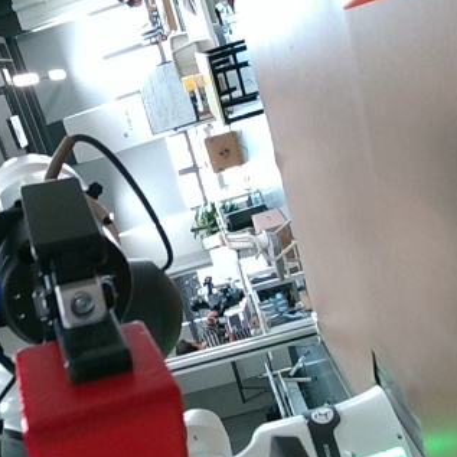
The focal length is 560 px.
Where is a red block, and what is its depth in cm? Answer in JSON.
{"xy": [104, 437], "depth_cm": 20.0}
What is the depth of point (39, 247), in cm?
23.9
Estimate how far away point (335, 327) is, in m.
1.275
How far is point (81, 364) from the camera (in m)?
0.206
